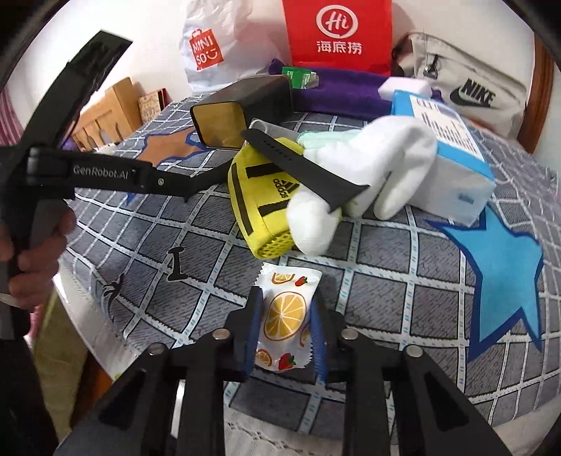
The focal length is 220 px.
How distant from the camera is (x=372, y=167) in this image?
0.389 ft

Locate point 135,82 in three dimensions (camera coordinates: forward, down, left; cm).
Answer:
(57.9, -68.0, 64.9)

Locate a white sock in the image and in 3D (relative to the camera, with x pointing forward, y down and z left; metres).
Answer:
[386, 165], at (0.118, -0.045, -0.062)

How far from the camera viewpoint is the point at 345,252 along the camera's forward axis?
0.138 metres

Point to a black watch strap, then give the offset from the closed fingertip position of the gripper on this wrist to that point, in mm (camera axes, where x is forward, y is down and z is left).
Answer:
(305, 168), offset (13, -85, -13)

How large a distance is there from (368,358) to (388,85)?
14.97 inches

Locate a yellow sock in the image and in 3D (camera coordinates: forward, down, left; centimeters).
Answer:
[259,207], at (14.3, -2.1, 1.7)

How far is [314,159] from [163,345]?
0.473 ft

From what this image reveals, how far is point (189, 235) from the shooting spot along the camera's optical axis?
6.33 inches

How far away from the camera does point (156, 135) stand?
303mm

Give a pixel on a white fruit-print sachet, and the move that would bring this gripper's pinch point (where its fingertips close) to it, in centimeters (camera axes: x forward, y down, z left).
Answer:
(284, 308), offset (-2.0, 0.0, 0.2)

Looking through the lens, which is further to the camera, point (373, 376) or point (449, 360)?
point (449, 360)

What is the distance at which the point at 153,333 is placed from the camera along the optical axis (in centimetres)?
11.5

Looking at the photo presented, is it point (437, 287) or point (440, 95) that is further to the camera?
point (440, 95)

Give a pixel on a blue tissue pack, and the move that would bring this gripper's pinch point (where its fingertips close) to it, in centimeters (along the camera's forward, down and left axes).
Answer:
(445, 140), offset (-1.1, -11.1, -12.1)

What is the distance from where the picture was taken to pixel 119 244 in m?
0.166

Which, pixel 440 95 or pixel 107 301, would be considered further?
pixel 440 95

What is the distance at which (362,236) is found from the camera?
0.143m

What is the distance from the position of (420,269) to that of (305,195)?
0.090 meters

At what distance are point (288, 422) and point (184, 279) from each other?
114mm

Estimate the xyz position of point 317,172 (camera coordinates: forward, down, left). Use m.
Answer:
(0.138, -0.044, -0.021)

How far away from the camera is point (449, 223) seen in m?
0.143
